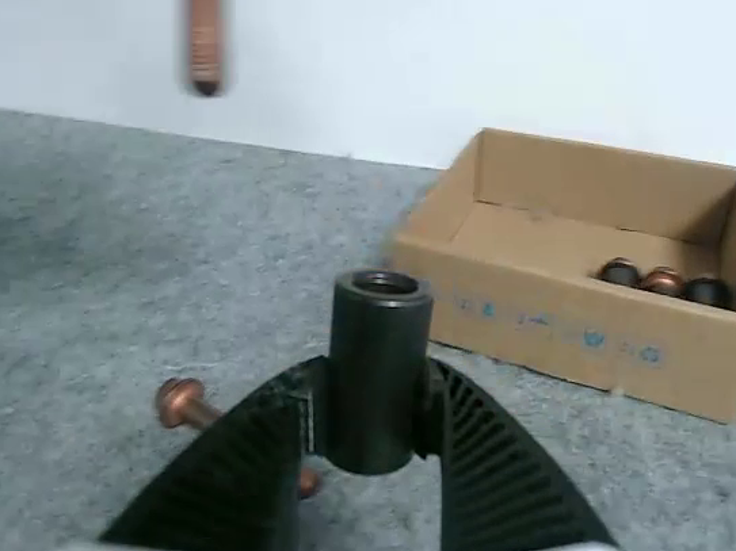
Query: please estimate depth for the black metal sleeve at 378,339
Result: Looking through the camera, the black metal sleeve at 378,339 is about 10.9 centimeters away.
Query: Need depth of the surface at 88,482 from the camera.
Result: Measured from the camera, the surface at 88,482 is 23.0 centimeters away.
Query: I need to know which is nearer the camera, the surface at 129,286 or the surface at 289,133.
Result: Between the surface at 129,286 and the surface at 289,133, the one that comes first in depth is the surface at 129,286.
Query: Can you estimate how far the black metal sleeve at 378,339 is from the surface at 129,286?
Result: The actual distance between the surface at 129,286 and the black metal sleeve at 378,339 is close to 26.0 centimeters.
